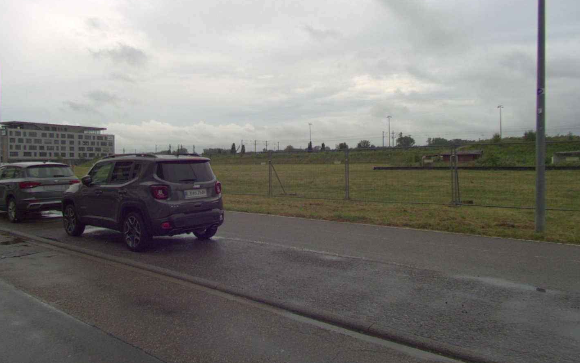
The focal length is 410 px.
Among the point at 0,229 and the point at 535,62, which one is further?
the point at 0,229

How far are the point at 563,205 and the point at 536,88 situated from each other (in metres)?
6.24

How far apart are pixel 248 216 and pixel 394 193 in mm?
8764

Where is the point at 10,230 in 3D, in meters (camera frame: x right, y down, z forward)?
(-6.81, 1.18, 9.38)

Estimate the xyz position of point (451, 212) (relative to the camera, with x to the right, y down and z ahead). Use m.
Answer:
(3.89, 0.71, 10.48)

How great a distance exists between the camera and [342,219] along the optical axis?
10222mm

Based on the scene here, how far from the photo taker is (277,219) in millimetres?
10335

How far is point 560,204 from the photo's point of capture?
44.0ft

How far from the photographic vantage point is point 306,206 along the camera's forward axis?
13097mm

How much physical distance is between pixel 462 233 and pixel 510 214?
2.38 metres

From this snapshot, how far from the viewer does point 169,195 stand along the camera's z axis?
6.72 m

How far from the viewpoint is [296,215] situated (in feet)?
36.0

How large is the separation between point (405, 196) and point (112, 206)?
11992 mm

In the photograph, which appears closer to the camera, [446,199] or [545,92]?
[545,92]

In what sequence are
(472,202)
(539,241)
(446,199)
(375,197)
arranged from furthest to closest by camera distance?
(375,197), (446,199), (472,202), (539,241)

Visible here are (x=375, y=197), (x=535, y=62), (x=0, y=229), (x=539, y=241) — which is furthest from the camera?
(x=375, y=197)

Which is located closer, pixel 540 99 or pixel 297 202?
pixel 540 99

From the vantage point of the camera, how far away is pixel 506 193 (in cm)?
1707

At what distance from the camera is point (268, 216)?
10.9 metres

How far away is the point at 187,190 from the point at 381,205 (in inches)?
279

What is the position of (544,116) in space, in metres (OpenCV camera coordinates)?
(4.80, -1.21, 8.28)

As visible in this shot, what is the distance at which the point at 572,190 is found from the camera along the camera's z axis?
1720cm

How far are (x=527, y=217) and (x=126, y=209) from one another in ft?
27.9
